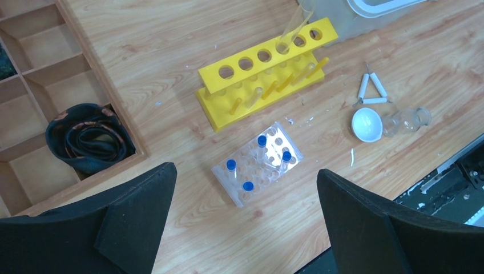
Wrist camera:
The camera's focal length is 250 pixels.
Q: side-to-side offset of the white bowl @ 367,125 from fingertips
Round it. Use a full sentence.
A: The left/right displacement of the white bowl relative to the tool tip is 9 in right.
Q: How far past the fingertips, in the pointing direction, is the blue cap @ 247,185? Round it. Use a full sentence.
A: Moving straight along its axis, the tool tip reaches the level of the blue cap @ 247,185 after 3 in.
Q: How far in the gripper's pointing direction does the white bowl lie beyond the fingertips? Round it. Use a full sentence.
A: Along the gripper's pointing direction, the white bowl lies ahead of the fingertips by 9 in.
